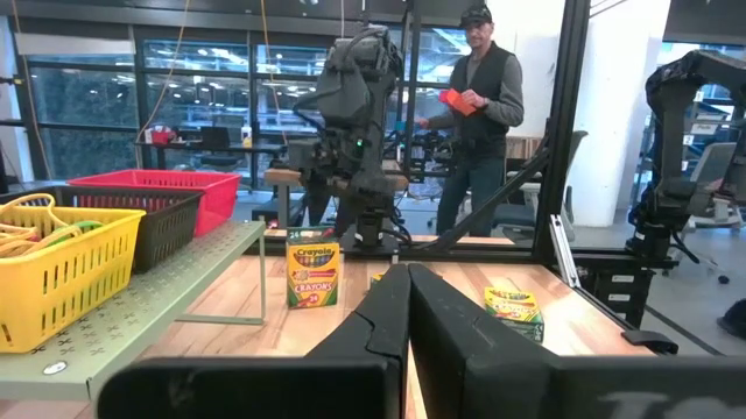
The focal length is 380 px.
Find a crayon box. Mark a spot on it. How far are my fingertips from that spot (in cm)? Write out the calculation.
Where the fingertips would meet: at (410, 279), depth ≈ 11.0 cm
Crayon box: at (311, 240), depth ≈ 54.9 cm
Ahead = object depth - fingertip depth = 54.9 - 11.0 = 43.9 cm
Right of the fingertips ≈ -10.3 cm
Down from the fingertips ≈ 2.0 cm
Total distance = √(ahead² + right² + down²) = √(43.9² + (-10.3)² + 2.0²) = 45.1 cm
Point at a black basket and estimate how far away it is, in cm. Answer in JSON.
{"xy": [78, 198], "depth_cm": 38.3}
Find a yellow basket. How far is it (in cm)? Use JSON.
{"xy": [58, 281], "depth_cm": 20.8}
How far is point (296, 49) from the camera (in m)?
3.649
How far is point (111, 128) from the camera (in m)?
3.648
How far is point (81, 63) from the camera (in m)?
3.554
